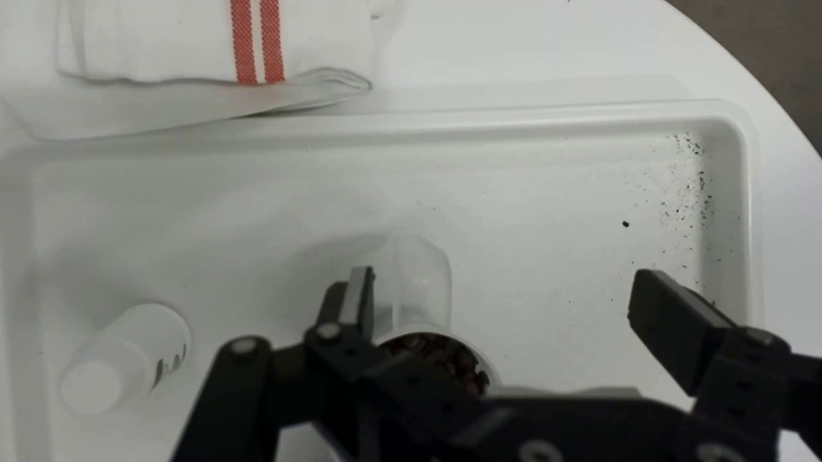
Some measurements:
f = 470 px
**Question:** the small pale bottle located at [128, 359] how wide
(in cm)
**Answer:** 4.0

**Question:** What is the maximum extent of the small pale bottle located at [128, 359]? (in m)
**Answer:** 0.076

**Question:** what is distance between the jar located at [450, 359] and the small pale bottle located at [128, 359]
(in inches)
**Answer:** 5.9

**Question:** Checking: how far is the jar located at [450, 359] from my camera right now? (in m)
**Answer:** 0.227

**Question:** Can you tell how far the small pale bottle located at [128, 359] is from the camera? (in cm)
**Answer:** 22.0

